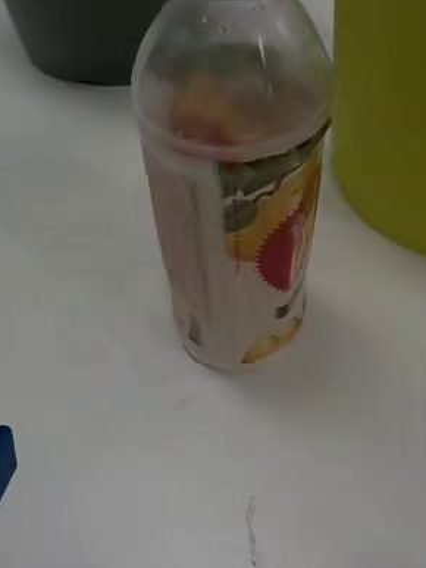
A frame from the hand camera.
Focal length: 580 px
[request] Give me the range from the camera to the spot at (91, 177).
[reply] 37.9 cm
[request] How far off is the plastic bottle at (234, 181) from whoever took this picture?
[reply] 18.1 cm
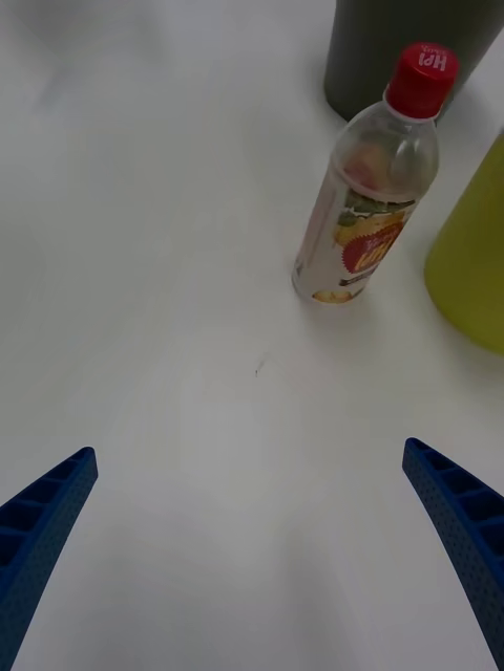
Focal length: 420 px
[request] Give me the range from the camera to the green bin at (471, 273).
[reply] 33.9 cm
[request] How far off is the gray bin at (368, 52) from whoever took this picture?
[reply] 42.1 cm
